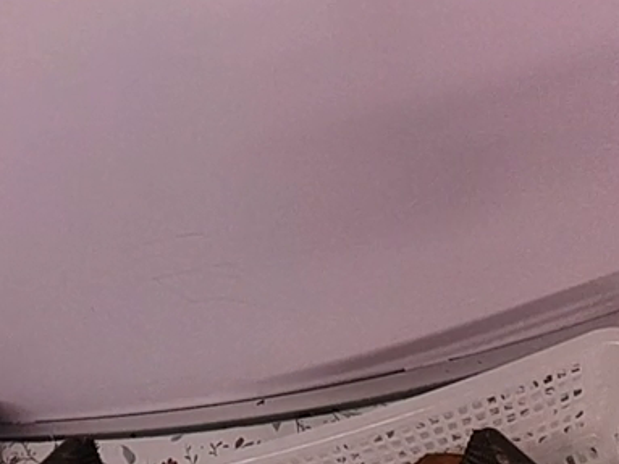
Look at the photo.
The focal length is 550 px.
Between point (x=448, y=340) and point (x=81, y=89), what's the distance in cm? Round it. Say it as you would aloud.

Thirty-six centimetres.

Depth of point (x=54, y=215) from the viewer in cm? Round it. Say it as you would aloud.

Thirty-seven centimetres.

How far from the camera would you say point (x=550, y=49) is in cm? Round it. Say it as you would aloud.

Twenty-eight centimetres.

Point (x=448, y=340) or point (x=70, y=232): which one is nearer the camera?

Point (x=70, y=232).

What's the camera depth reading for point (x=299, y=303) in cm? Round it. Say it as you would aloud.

Forty-three centimetres.

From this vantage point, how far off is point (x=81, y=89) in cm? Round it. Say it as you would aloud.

Thirty centimetres.

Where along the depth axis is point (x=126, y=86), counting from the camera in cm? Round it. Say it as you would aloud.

Twenty-nine centimetres.

